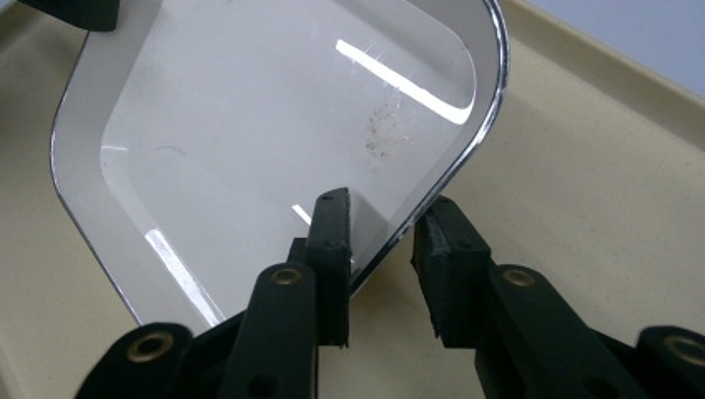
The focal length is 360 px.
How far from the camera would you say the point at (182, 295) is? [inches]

5.1 in.

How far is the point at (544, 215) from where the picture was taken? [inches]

5.2 in.

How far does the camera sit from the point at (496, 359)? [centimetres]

6.6 cm.

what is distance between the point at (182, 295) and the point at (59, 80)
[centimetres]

15.7 cm.

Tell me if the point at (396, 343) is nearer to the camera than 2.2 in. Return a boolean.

False

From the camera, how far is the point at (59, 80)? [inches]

7.8 in.

